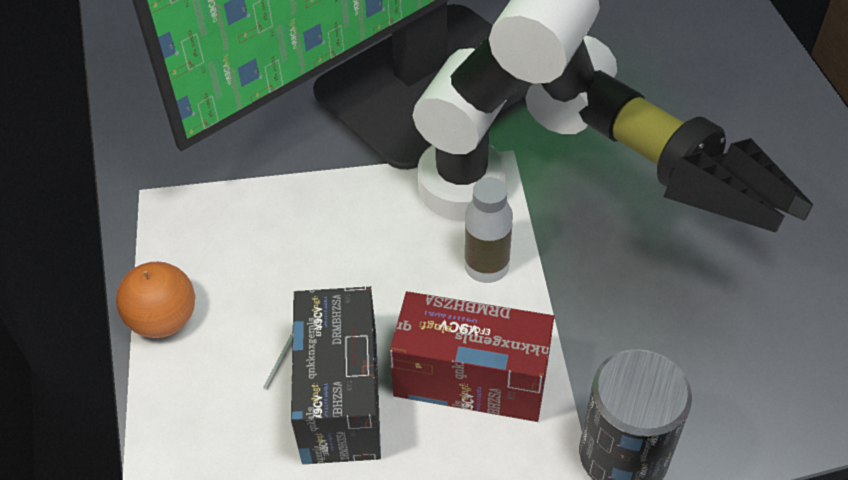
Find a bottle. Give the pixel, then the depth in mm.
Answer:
[488, 231], 916 mm

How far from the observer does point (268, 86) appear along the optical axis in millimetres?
964

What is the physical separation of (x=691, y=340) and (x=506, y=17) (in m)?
0.34

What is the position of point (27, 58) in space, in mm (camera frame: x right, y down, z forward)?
(-866, -397, 2283)

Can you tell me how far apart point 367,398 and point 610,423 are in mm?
188

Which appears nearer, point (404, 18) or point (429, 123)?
point (429, 123)

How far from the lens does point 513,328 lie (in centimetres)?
85.5

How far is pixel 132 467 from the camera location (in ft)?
2.85

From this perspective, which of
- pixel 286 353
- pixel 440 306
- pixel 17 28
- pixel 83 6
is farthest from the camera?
pixel 17 28

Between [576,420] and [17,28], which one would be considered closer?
[576,420]

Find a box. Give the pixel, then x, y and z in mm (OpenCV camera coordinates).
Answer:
[335, 376], at (-70, 108, 828)

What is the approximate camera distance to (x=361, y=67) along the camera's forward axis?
114.6 centimetres

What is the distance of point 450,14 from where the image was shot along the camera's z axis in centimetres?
119.8

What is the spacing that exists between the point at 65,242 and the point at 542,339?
4.458ft

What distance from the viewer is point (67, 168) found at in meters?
2.08

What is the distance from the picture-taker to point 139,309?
0.90 m

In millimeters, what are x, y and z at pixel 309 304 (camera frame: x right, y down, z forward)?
(-95, 54, 871)

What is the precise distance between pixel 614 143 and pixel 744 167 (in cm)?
19.2

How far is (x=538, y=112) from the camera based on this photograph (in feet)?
3.29
